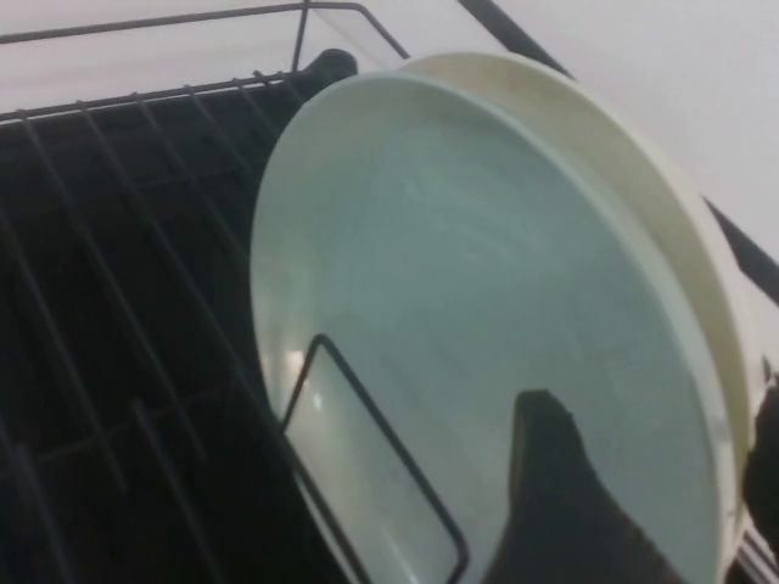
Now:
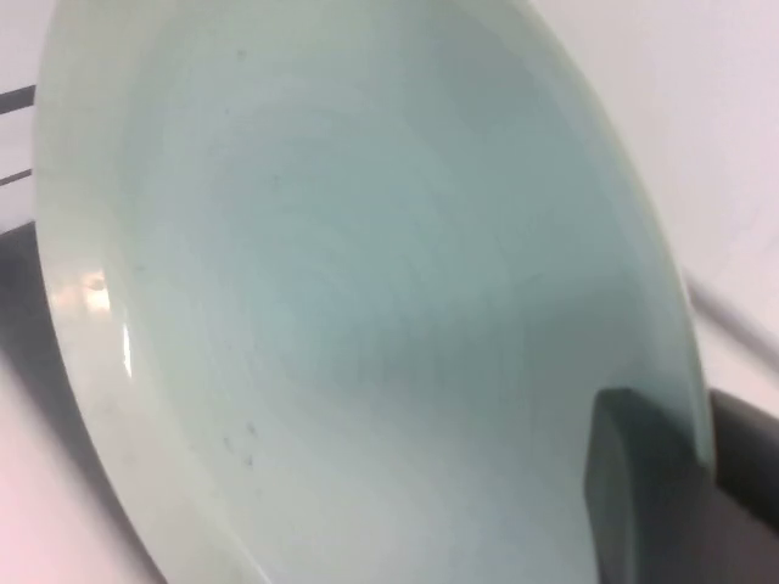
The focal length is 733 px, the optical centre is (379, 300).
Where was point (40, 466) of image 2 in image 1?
out of view
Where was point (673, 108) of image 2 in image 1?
out of view
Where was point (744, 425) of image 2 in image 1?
on the gripper
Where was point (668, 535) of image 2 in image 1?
on the gripper
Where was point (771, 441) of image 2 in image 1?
on the gripper
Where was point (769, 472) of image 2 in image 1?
on the gripper
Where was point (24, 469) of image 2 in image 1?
out of view
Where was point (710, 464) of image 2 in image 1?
on the gripper
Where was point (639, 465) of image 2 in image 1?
on the gripper
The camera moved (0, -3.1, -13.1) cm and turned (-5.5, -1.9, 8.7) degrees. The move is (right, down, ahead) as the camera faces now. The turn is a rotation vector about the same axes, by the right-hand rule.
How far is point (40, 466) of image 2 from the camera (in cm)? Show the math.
In image 1: out of view, so can't triangulate
Depth ≈ 43.4 cm
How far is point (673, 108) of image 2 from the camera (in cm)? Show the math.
In image 1: out of view, so can't triangulate
Depth ≈ 33.4 cm
